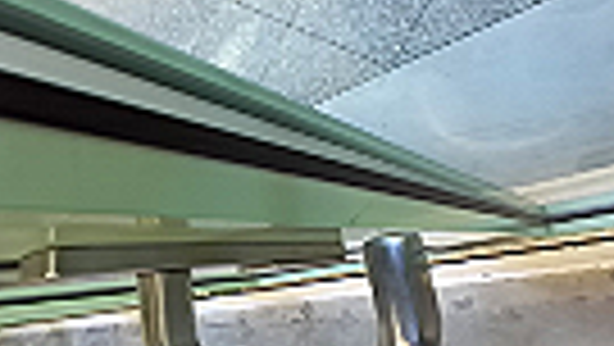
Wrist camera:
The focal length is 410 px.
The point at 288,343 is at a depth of 5 feet.
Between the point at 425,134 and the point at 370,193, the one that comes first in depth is the point at 370,193.
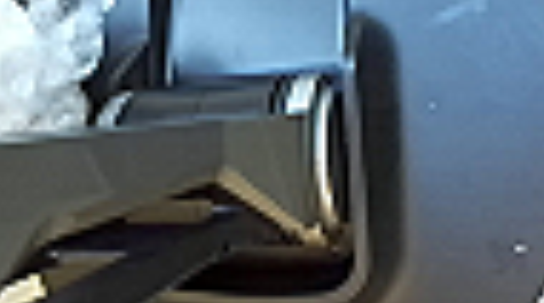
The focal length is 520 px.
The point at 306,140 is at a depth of 1 foot.
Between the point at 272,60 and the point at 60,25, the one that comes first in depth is the point at 60,25.
